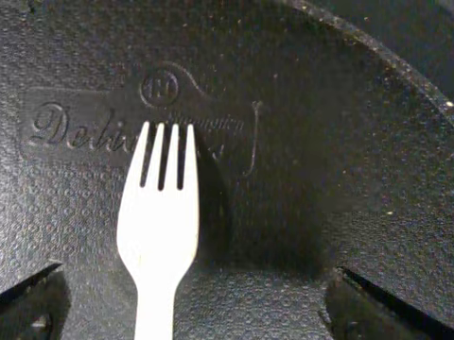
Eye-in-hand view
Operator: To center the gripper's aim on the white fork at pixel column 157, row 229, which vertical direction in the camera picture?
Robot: Up.
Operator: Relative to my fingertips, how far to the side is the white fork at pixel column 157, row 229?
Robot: 1.3 centimeters to the left.
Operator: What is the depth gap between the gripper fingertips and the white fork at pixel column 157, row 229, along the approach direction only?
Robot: 1.1 centimeters.
